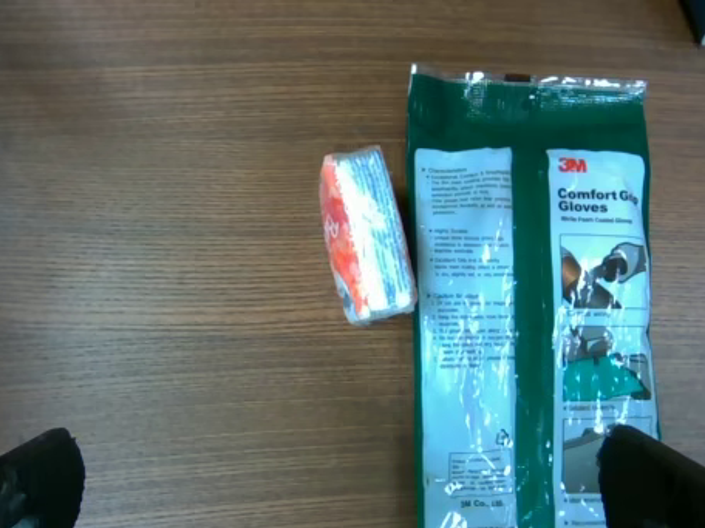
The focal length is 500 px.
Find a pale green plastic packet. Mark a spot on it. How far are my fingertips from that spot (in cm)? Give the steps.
Where the fingertips would meet: at (340, 456), depth ≈ 9.5 cm
Pale green plastic packet: at (526, 172), depth ≈ 26.4 cm
Ahead = object depth - fingertip depth = 26.4 - 9.5 = 16.9 cm
Right of the fingertips ≈ 9.7 cm
Down from the fingertips ≈ -9.0 cm
Straight-line distance = sqrt(ahead^2 + right^2 + down^2) = sqrt(16.9^2 + 9.7^2 + (-9.0)^2) = 21.5 cm
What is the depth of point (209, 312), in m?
0.252
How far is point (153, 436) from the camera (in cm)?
24.4
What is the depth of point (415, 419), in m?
0.252
